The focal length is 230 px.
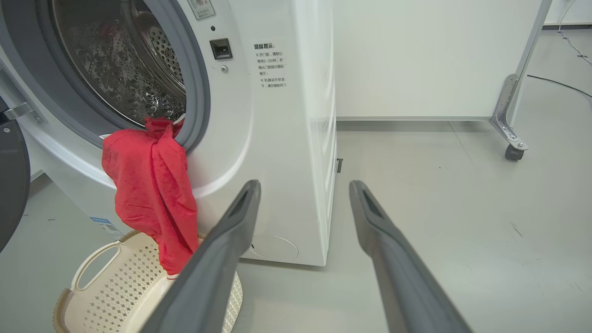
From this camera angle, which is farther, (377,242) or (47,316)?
(47,316)

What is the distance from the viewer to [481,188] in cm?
57.5

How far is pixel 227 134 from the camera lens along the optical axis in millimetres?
287

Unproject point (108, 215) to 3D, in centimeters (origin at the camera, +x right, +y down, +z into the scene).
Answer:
(-37.5, 5.9, 45.2)

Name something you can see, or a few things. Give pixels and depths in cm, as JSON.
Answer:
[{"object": "wheeled metal frame leg", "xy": [506, 101], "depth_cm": 67.7}]

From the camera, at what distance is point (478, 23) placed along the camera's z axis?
57.1 cm

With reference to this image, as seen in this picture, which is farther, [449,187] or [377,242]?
[449,187]

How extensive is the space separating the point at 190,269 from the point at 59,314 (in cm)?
42.2

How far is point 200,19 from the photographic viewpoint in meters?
0.207

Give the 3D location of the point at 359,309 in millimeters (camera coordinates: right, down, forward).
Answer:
(111, 214, 390)

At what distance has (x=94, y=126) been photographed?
34.5cm

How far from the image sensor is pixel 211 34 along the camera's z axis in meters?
0.214

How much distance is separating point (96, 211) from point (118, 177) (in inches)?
7.92

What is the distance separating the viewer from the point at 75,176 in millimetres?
385

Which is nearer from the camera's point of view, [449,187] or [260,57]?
[260,57]

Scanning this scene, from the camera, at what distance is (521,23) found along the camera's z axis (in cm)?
55.0

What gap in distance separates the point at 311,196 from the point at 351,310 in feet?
0.746

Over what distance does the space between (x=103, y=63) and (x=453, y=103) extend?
0.925 m
